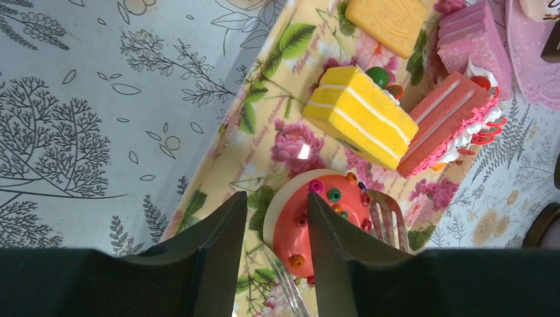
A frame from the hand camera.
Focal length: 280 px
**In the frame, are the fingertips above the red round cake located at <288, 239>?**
yes

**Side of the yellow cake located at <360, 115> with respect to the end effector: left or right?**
right

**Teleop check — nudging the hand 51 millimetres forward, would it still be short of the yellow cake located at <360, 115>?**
no

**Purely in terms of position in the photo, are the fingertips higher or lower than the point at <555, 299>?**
higher

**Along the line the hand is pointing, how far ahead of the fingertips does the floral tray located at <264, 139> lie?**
0.032 metres

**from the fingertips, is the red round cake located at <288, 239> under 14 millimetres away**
no

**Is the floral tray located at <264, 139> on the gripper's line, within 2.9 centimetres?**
yes

